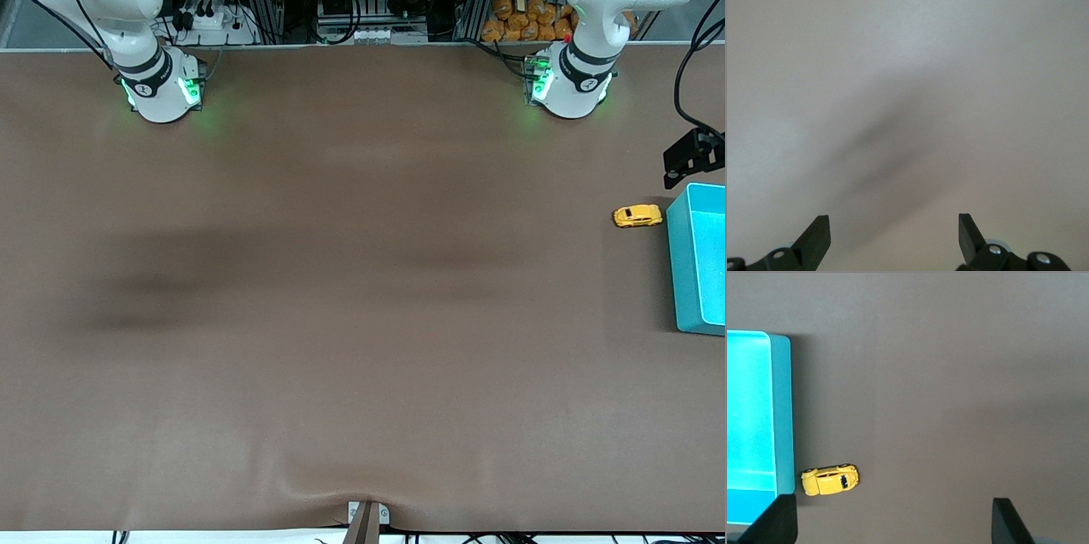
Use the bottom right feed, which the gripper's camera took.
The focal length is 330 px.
Question: Looking at the yellow beetle car seen at [830, 481], how wide is it? I need it in inches.
Answer: 1.9

Question: Find the distance between the yellow beetle car seen at [830, 481] and the camera. I need it in inches.
Answer: 23.8

Question: How long is it, the yellow beetle car seen at [830, 481]? I need it in inches.
Answer: 4.3

